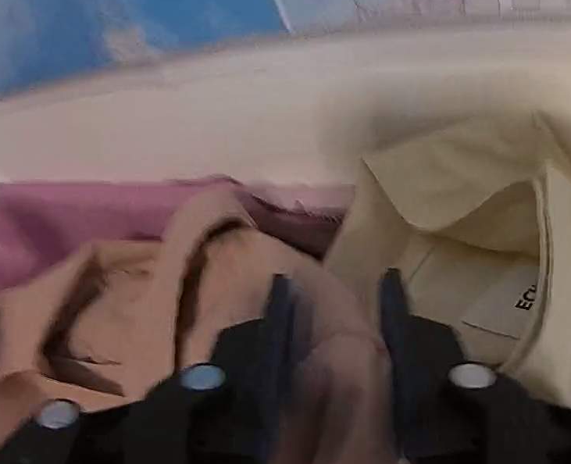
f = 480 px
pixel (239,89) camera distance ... 21.1 cm
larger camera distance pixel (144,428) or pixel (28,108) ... Pixel (28,108)
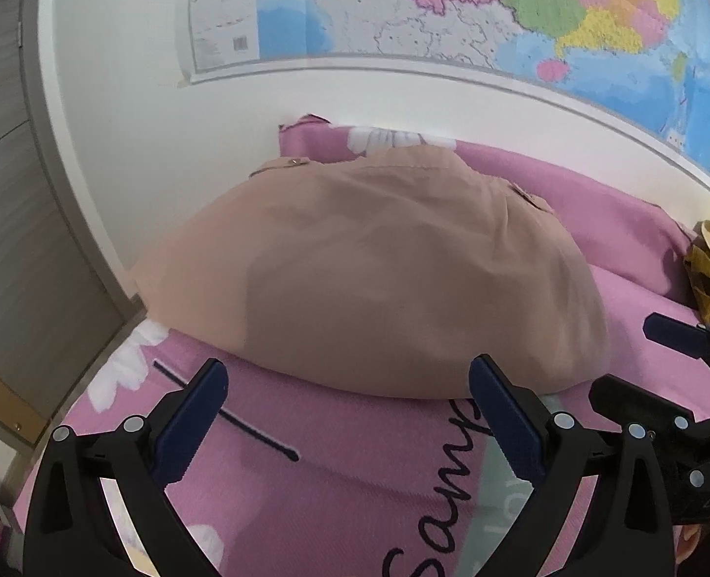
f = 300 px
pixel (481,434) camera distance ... 14.7 cm
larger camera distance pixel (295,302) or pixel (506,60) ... Pixel (506,60)
